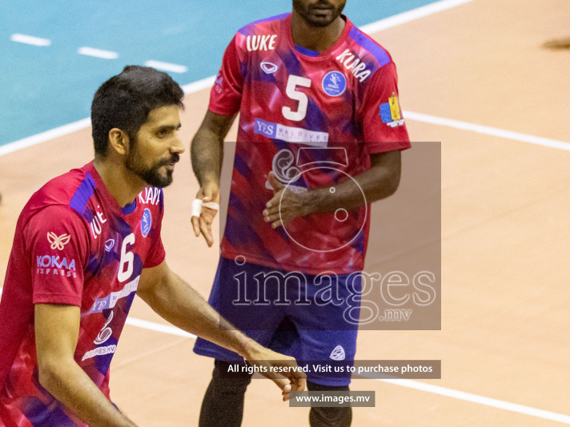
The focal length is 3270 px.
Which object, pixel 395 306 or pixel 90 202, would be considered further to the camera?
pixel 395 306

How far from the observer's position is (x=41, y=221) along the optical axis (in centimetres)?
977

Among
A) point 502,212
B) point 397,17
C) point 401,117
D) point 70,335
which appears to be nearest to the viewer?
point 70,335

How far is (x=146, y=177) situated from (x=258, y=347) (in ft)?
3.55

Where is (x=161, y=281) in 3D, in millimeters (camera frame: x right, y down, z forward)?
(-415, 227, 10997)

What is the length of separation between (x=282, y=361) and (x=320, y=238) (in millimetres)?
1821

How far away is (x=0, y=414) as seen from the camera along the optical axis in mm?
10034

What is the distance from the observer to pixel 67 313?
9701 millimetres

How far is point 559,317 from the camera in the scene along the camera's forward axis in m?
17.1

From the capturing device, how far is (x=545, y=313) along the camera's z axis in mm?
17242

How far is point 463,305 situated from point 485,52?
308 inches

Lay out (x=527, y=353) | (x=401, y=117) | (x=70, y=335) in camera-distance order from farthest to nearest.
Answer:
(x=527, y=353) > (x=401, y=117) > (x=70, y=335)

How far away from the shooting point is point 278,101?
41.1 ft

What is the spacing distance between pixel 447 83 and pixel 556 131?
1713 mm

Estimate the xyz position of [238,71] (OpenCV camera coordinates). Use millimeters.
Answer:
(-182, -551, 12719)

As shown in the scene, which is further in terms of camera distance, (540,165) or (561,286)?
(540,165)

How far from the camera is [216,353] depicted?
12.8m

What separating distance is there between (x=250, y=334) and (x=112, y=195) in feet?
8.76

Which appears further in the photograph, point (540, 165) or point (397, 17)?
point (397, 17)

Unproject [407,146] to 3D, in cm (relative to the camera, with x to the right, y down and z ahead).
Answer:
(47, -26, 1267)

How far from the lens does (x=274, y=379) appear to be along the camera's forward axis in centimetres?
1088

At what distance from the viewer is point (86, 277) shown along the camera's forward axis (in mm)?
9968

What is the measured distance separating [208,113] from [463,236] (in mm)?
6191
